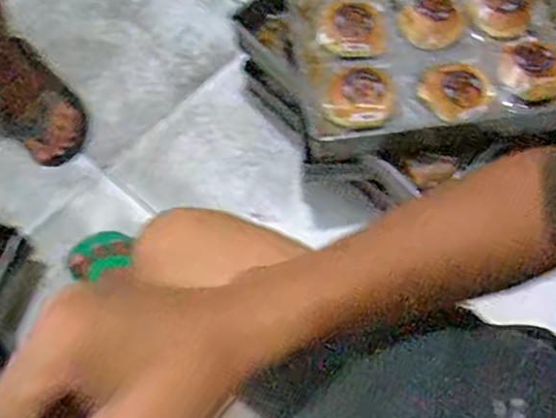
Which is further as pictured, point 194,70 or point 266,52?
point 194,70

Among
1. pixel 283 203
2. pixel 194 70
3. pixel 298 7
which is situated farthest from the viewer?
pixel 194 70

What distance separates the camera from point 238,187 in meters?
1.031

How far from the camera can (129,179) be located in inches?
41.47

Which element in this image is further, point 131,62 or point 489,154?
point 131,62

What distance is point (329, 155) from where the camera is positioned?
802 millimetres

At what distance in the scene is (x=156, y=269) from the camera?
1.373 ft

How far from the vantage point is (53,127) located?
1.073 meters

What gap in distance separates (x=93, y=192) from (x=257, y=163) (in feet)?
0.902

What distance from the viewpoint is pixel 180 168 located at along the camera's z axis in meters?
1.052

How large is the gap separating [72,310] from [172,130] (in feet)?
2.736

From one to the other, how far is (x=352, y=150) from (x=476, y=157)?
176 mm

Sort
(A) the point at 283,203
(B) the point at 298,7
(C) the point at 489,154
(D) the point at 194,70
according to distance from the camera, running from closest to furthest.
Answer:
(C) the point at 489,154 → (B) the point at 298,7 → (A) the point at 283,203 → (D) the point at 194,70

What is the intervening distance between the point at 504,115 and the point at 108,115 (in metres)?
0.678

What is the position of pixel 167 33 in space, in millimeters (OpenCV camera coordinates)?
(-212, -342, 1181)

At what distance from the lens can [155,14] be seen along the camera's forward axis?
1.207m

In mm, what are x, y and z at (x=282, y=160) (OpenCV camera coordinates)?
(10, -86, 1053)

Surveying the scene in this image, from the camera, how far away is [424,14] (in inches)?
33.91

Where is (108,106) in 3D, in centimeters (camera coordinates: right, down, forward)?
(-29.6, -18.3, 110.2)

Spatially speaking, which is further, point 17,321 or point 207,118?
point 207,118

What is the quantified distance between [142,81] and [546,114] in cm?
71.4

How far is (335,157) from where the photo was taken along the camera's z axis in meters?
0.807

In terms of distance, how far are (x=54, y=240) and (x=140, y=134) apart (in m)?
0.220
